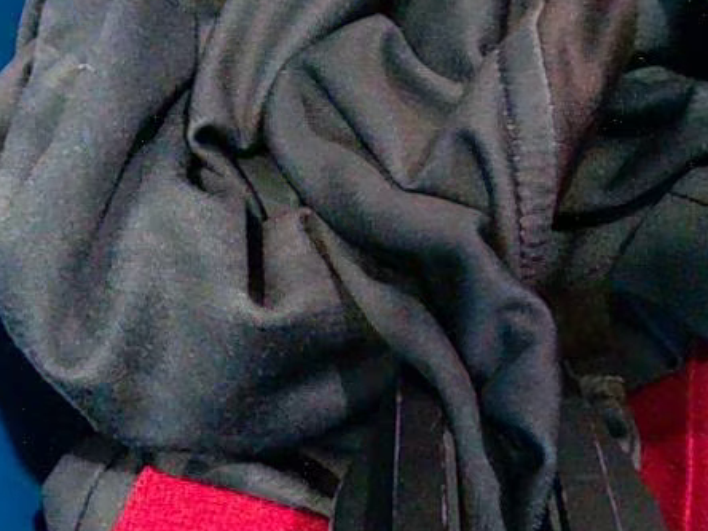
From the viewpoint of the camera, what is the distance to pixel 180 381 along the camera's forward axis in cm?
9.9

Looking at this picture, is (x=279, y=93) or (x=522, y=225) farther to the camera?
(x=279, y=93)

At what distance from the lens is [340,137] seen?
106 millimetres

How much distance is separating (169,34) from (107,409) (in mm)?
65

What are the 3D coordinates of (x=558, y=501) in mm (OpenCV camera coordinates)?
(23, 27, 71)

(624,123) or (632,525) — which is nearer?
(632,525)

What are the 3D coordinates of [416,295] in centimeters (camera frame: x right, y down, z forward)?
(0.9, 0.4, 9.0)

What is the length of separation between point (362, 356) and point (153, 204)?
4.0 cm

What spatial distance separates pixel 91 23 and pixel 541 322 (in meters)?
0.09

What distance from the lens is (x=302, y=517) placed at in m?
0.10

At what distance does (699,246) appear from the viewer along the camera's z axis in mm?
94

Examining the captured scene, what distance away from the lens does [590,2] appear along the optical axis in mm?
88

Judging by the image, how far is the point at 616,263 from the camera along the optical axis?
3.95 inches

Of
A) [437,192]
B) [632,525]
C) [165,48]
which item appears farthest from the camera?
[165,48]

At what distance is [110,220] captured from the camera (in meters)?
0.10

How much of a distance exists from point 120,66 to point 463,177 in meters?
0.06

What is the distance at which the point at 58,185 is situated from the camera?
9.7cm

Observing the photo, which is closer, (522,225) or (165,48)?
(522,225)

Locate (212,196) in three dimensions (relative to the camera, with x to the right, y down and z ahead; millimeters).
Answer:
(-22, -11, 105)

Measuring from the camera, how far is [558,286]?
0.10m

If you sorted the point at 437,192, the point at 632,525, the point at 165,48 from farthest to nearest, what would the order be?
the point at 165,48
the point at 437,192
the point at 632,525

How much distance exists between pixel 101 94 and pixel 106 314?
34mm

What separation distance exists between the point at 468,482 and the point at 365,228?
1.47 inches
